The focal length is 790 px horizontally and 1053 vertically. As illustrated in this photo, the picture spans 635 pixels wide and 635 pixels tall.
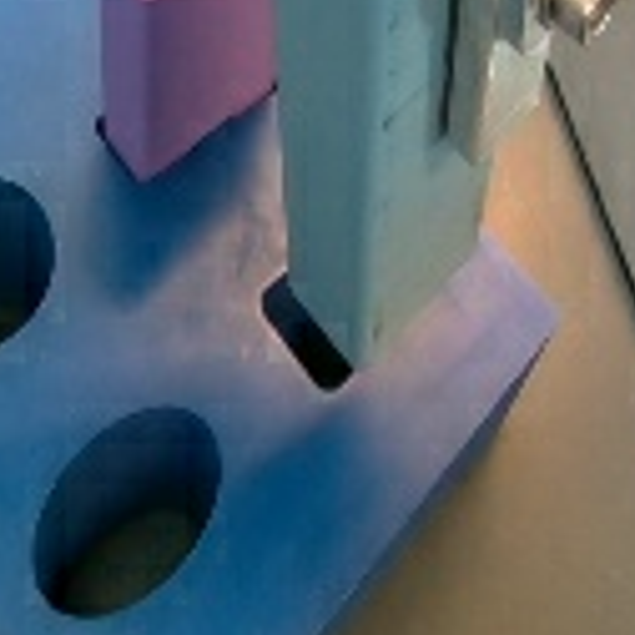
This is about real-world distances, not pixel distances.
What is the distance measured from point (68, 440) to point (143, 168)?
0.061 metres

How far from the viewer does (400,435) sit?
0.206m

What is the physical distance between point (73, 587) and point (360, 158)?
130mm

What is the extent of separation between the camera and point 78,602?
22.0 cm

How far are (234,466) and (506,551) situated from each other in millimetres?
102

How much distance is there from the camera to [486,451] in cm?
26.5

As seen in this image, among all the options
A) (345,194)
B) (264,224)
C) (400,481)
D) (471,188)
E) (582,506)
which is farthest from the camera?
(582,506)

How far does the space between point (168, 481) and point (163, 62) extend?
0.085 m

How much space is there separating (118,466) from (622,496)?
0.166 m

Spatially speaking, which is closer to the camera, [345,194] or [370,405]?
[345,194]

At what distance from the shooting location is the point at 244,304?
0.703 ft

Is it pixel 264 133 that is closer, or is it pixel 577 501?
pixel 264 133

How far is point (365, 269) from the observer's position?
162 millimetres

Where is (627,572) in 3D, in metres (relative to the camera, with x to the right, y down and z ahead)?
(0.101, 0.062, 0.256)

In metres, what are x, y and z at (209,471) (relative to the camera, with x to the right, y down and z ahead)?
(-0.028, 0.029, 0.210)

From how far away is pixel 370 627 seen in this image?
0.236 metres

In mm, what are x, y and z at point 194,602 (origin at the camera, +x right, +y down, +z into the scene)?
(-27, 47, 181)

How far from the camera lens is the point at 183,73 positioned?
0.686 ft

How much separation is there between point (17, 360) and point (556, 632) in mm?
166

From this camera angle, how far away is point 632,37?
32.5cm

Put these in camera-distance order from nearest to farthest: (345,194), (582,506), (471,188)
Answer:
1. (345,194)
2. (471,188)
3. (582,506)

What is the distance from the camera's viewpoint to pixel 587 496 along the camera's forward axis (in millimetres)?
265
